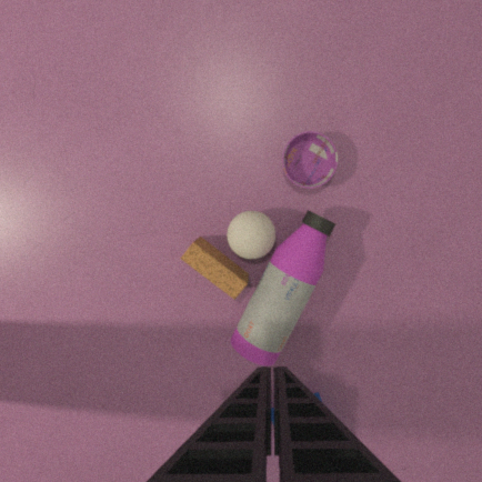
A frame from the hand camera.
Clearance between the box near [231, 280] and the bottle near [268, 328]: 0.011 meters
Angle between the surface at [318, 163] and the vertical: 90°
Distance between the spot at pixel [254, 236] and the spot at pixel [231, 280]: 0.047 meters
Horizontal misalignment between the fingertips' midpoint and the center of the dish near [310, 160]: 0.114 meters
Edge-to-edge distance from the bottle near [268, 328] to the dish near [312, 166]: 0.020 meters
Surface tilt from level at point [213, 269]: 0°
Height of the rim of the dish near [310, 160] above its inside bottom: 0.015 meters
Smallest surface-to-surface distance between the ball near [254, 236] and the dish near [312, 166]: 0.040 meters
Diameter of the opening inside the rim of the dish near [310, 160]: 0.049 meters
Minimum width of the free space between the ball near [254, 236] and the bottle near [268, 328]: 0.004 meters
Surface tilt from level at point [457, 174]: 0°
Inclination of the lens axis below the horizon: 81°
